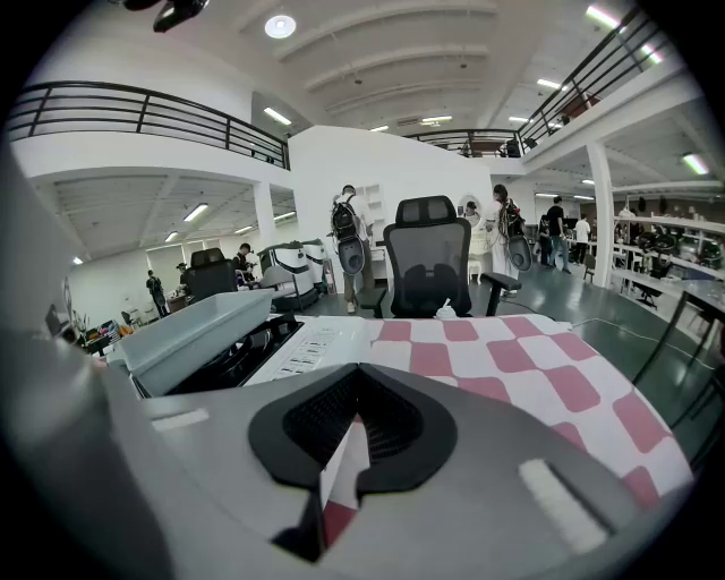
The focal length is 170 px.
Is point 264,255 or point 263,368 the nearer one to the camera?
point 263,368

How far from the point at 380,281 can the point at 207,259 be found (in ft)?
9.127

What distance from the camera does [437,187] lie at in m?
2.678

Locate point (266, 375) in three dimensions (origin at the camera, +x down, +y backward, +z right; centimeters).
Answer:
(9.3, -15.2, -9.6)

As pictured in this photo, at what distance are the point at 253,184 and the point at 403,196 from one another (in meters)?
2.931

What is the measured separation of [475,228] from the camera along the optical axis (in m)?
2.598

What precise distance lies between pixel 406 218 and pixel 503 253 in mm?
1938

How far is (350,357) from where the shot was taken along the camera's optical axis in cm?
18.9

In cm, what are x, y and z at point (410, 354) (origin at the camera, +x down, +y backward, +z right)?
(12.4, -28.8, 9.1)

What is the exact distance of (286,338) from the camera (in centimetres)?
22.5

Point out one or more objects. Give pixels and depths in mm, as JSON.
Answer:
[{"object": "pan", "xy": [233, 360], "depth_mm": 173}]

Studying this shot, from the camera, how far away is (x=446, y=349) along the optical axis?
27.9 cm

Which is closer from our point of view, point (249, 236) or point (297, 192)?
point (297, 192)

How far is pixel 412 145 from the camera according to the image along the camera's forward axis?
102.62 inches

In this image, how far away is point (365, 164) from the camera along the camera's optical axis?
9.560 ft

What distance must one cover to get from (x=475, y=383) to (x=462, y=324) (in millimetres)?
174

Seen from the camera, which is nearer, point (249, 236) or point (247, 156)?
point (247, 156)

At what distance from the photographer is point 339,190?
10.349 feet
